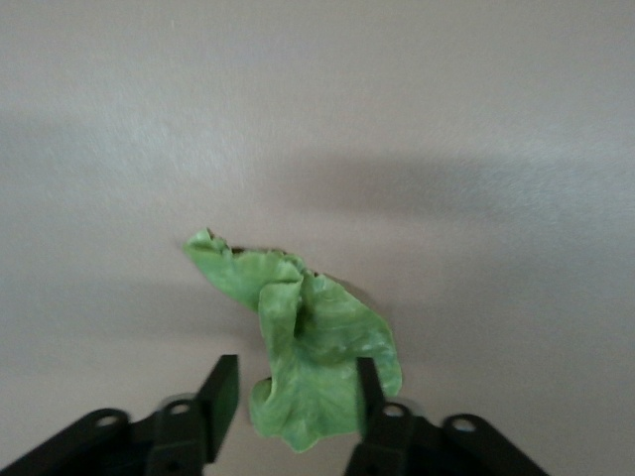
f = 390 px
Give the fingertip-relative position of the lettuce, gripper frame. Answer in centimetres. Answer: Right: 0.8cm, up: 1.2cm and forward: 4.5cm.
